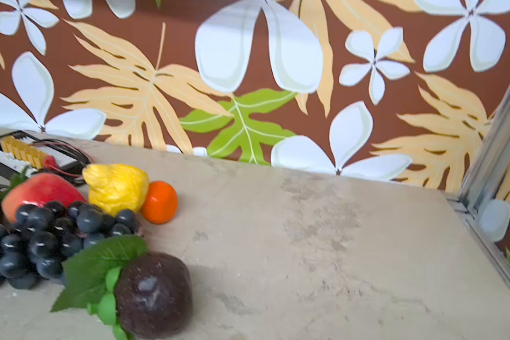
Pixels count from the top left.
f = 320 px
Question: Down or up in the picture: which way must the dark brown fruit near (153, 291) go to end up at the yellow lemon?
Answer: up

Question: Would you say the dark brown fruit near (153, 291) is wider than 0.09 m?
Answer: no

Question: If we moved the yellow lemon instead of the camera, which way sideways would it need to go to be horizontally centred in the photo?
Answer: right

